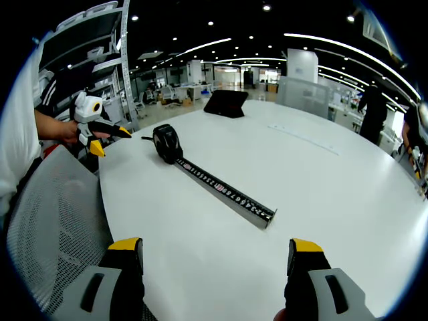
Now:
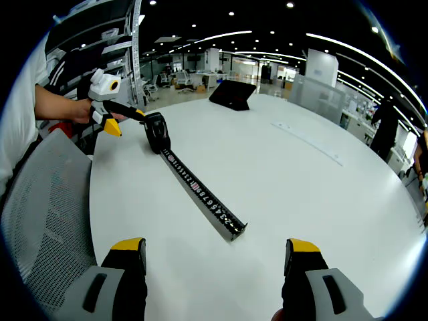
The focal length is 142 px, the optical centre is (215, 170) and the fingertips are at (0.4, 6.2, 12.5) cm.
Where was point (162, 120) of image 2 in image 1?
[173, 130]
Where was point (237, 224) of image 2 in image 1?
[267, 212]
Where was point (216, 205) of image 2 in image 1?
[244, 200]
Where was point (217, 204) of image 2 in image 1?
[245, 199]
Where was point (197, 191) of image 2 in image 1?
[223, 191]
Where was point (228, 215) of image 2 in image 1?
[257, 207]
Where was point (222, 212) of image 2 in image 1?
[251, 205]
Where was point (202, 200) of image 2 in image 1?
[231, 198]
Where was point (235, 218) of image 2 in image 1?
[264, 207]
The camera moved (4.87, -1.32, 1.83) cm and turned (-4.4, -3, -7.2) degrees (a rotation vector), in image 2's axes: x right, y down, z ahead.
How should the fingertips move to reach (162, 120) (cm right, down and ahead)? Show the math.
In image 1: (173, 130)
Lens distortion: too large to triangulate
Depth ≈ 28.2 cm
Right of the camera ≈ -11.6 cm
Down from the camera ≈ -11.0 cm
From the fingertips = (right, down, depth) - fingertips = (-11.6, -11.0, 28.2) - (0.4, 6.2, 12.5) = (-12.0, -17.2, 15.7) cm
Between the fingers? no
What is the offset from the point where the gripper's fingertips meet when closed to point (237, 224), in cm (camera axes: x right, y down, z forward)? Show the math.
In image 1: (267, 212)
Lens distortion: too large to triangulate
Depth ≈ 16.8 cm
Right of the camera ≈ 2.7 cm
Down from the camera ≈ 6.8 cm
From the fingertips = (right, down, depth) - fingertips = (2.7, 6.8, 16.8) - (0.4, 6.2, 12.5) = (2.3, 0.6, 4.3) cm
Between the fingers? no
